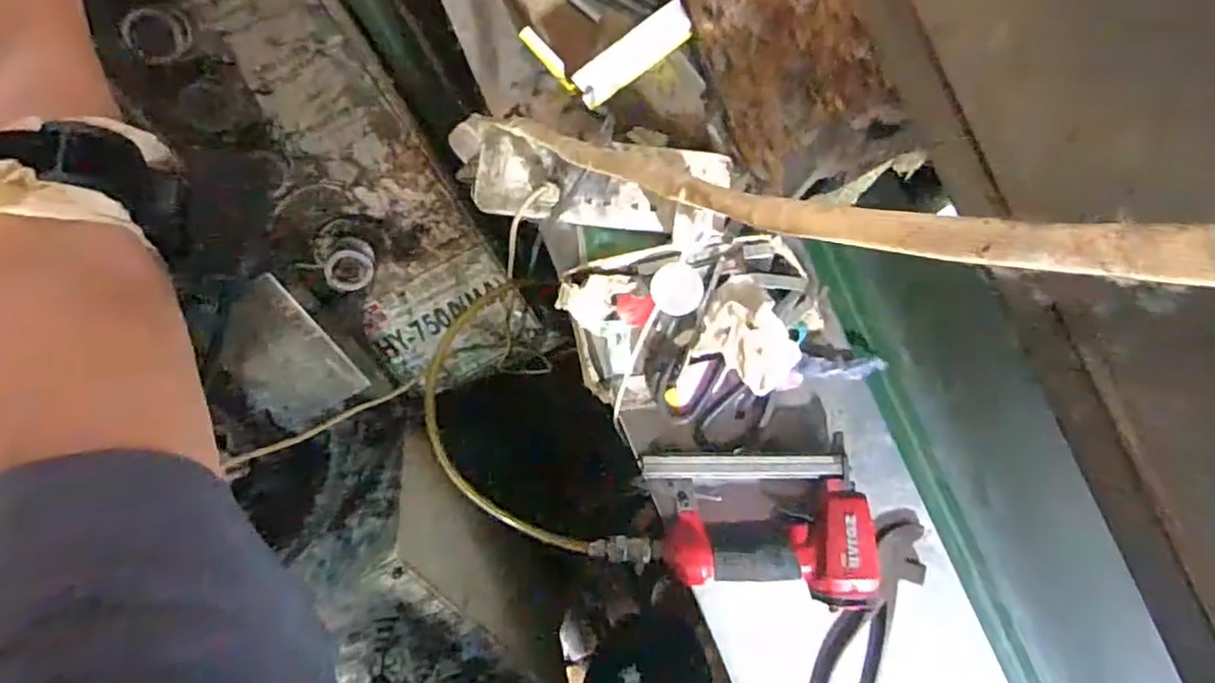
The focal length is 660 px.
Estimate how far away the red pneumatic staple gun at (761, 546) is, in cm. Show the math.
Opposite edges: (659, 544), (878, 541)
True size ≈ 18.0 cm
Apparent size = √((878 − 659)² + (544 − 541)²) = 219 px
Depth = focal length × true size / apparent size = 660 × 18.0 / 219 = 54.2 cm
